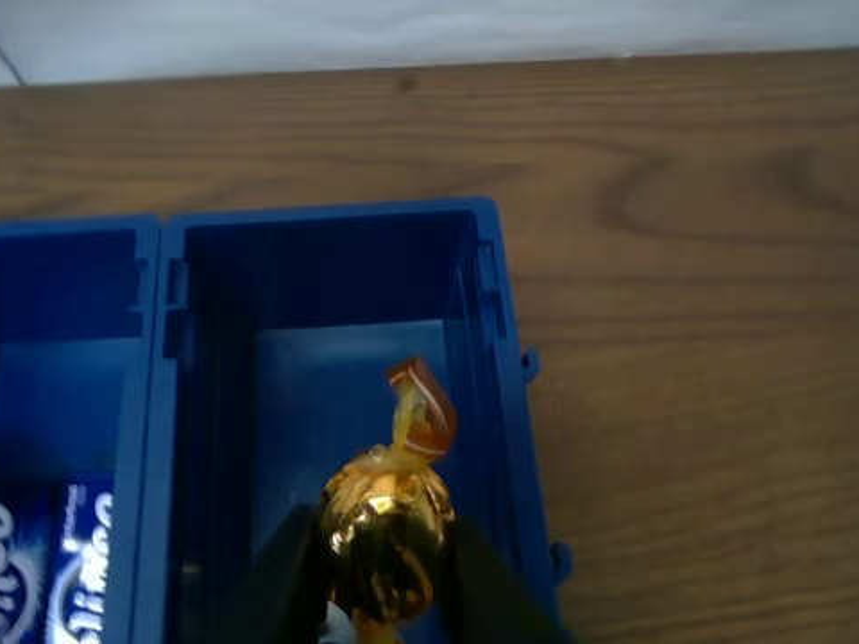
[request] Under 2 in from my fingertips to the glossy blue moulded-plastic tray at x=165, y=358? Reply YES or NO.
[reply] NO.
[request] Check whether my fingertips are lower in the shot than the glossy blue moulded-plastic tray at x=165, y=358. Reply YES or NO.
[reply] YES.
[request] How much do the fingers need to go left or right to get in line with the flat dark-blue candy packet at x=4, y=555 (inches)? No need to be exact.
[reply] 5 in to the left.
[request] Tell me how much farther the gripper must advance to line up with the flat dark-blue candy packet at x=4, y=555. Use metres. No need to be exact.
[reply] 0.05 m.
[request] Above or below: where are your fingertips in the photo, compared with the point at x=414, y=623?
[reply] Above.
